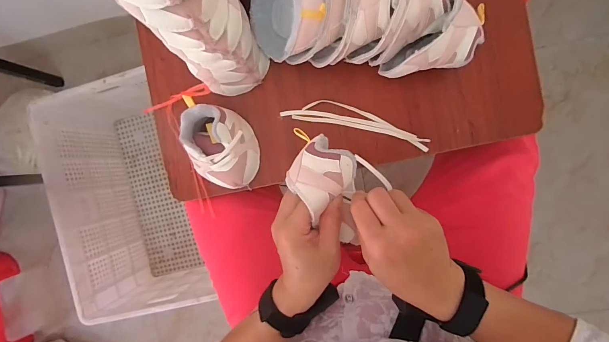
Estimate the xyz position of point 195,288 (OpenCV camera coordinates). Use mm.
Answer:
(-289, 314, 841)

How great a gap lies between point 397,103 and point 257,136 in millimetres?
217

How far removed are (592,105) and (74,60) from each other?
65.43 inches

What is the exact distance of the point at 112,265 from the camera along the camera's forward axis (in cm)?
94.6

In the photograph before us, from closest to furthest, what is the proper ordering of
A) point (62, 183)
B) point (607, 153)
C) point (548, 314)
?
point (548, 314)
point (62, 183)
point (607, 153)

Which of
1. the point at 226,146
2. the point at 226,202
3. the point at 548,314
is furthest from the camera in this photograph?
the point at 226,202

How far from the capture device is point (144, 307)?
80.8 centimetres

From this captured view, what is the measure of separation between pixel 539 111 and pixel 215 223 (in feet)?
1.697

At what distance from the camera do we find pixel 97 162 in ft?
3.241

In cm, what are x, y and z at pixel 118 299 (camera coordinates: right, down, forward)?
(-55.2, 38.3, 93.8)

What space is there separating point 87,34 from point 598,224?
1752 millimetres

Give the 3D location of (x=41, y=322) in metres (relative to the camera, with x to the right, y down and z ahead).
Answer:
(-0.994, 0.574, 1.190)

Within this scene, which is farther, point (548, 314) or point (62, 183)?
point (62, 183)

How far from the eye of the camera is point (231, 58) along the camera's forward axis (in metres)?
0.409

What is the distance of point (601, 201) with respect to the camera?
92.4 centimetres

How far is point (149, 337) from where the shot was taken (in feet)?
3.715

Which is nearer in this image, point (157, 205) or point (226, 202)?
point (226, 202)

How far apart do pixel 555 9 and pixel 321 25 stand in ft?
3.076

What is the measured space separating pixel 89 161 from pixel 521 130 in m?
1.097

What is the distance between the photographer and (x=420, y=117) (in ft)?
1.534

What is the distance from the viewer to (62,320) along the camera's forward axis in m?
1.219

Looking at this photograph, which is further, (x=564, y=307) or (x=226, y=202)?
(x=564, y=307)

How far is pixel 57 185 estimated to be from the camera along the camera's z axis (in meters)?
0.834
